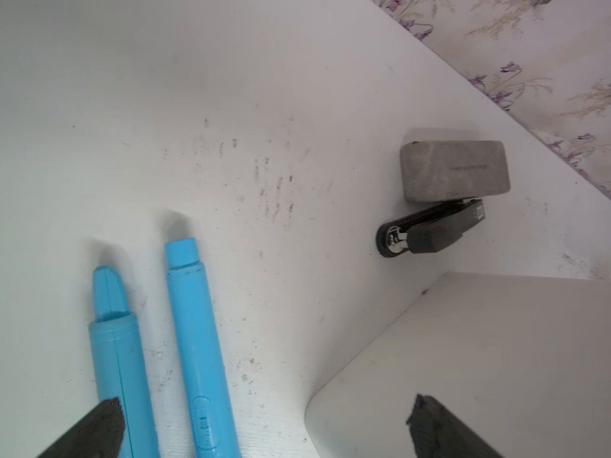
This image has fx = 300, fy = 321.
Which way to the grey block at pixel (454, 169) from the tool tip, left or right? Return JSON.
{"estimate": "right"}

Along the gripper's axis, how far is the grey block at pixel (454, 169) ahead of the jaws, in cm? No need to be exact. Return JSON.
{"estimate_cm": 29}

